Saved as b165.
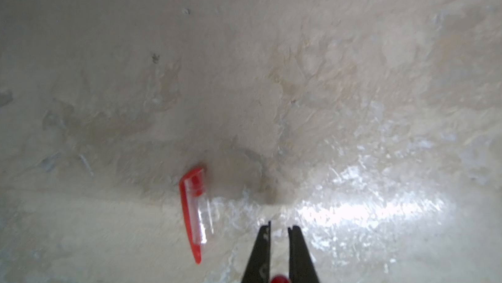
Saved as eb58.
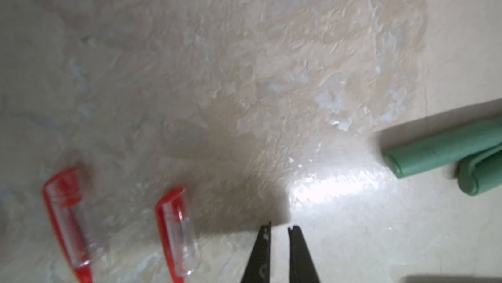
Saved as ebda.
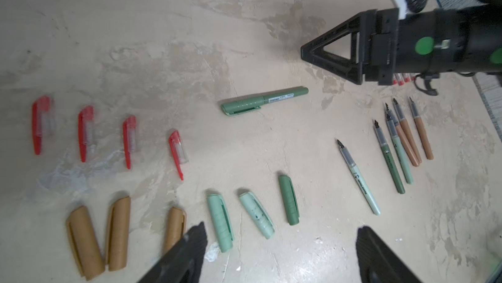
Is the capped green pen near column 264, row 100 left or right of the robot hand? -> Left.
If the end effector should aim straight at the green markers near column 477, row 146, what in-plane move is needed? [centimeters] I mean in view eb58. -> Right by 9.4 cm and up by 3.3 cm.
